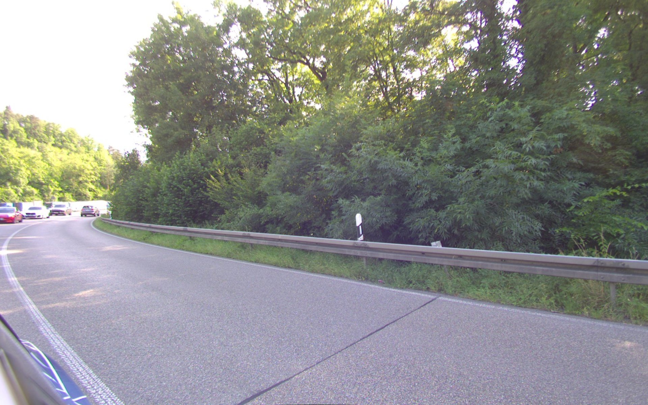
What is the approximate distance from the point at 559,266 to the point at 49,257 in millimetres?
12747

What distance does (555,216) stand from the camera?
7.73 m

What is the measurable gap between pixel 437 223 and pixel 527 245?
227cm

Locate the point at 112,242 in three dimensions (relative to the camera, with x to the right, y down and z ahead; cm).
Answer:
(-905, 176, 1479)

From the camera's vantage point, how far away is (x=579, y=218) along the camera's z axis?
309 inches

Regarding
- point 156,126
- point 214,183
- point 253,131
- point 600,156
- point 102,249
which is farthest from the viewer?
point 156,126

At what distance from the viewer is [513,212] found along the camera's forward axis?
21.3ft

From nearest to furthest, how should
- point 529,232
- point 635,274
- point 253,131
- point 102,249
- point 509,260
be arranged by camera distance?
1. point 635,274
2. point 509,260
3. point 529,232
4. point 102,249
5. point 253,131

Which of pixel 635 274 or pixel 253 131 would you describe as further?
pixel 253 131

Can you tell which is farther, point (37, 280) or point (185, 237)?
point (185, 237)

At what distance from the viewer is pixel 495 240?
21.0 feet

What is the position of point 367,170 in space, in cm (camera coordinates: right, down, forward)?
(138, -85, 962)

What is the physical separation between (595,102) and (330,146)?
6.90 metres

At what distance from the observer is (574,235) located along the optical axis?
7.42 metres

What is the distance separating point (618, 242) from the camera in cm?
659

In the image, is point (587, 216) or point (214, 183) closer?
point (587, 216)

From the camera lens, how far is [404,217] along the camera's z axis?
26.2 feet

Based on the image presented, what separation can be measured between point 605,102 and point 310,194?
7.73m

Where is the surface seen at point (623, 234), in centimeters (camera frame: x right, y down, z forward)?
(619, 66, 683)

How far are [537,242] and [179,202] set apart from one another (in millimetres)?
15765

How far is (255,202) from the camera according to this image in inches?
576

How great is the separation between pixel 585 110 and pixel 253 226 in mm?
10677

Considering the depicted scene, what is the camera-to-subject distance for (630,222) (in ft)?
23.2
